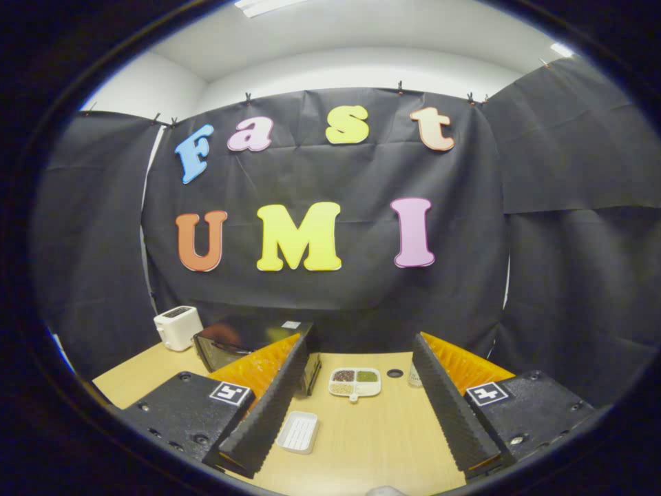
farther one between the toaster oven at (239, 341) and the spot at pixel (330, 172):
the spot at pixel (330, 172)
closer one (the spot at pixel (298, 278), the spot at pixel (394, 404)):
the spot at pixel (394, 404)
measured depth of the spot at pixel (361, 315):
836 millimeters
the spot at pixel (516, 118) depth:
520 millimeters
the spot at pixel (260, 200) camera distance:
898 millimeters
